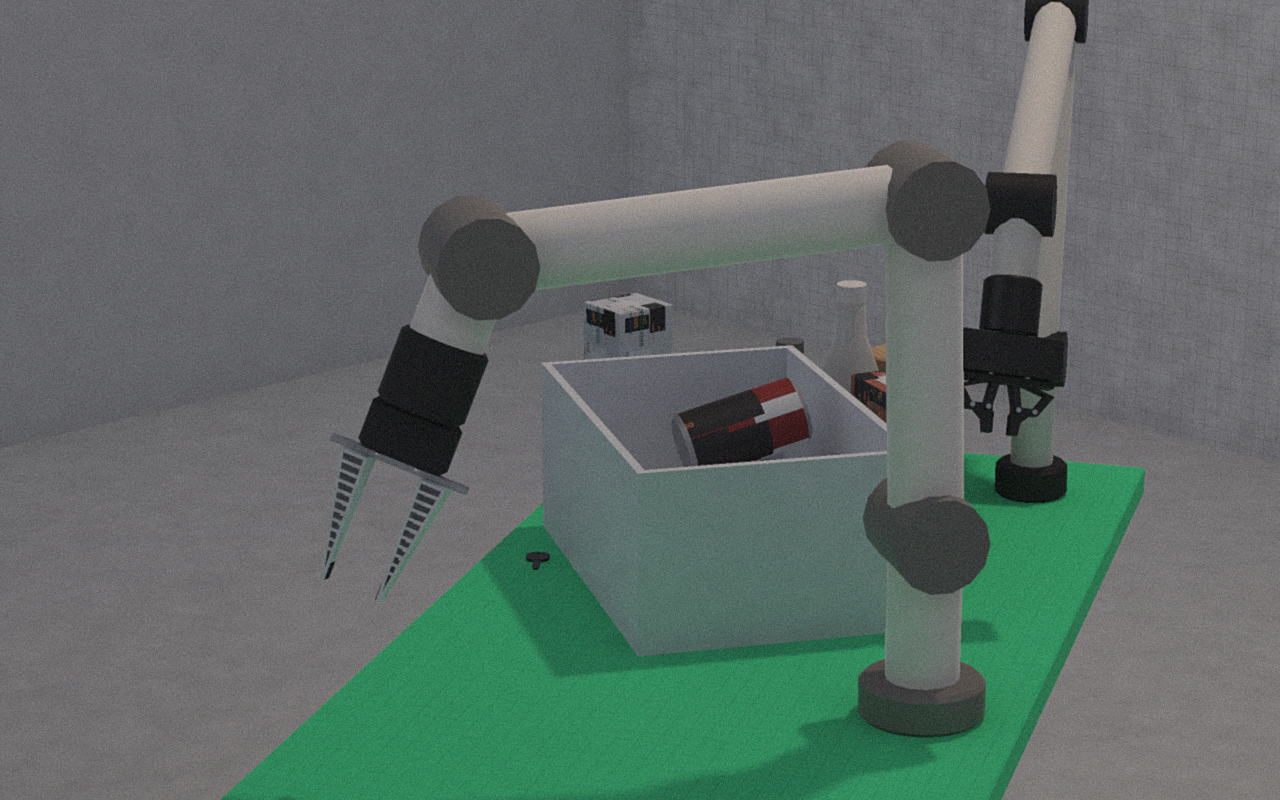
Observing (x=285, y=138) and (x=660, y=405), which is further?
(x=285, y=138)

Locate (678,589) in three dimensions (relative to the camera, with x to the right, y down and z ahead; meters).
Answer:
(0.034, 0.168, 2.636)

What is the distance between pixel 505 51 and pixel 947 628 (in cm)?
386.3

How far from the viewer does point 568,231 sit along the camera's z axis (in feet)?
7.601

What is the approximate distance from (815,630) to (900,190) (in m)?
0.512

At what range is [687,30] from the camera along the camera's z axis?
247.37 inches

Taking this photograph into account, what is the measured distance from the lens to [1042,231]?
269.2 centimetres

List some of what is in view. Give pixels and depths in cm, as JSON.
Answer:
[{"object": "key", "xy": [537, 558], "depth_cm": 289.0}]

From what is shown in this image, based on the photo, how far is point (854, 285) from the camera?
3000 millimetres

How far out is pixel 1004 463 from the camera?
3.079 meters

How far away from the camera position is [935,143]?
19.177 ft

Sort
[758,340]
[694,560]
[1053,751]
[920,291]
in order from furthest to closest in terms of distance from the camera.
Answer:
1. [758,340]
2. [1053,751]
3. [694,560]
4. [920,291]

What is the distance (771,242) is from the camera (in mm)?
2343

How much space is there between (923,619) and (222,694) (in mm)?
2061

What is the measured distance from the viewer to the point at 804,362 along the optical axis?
2.949 metres

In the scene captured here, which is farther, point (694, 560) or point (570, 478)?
point (570, 478)

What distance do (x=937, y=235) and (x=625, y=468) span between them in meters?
0.426

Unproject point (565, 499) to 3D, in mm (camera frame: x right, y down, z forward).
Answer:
(-72, 96, 2887)
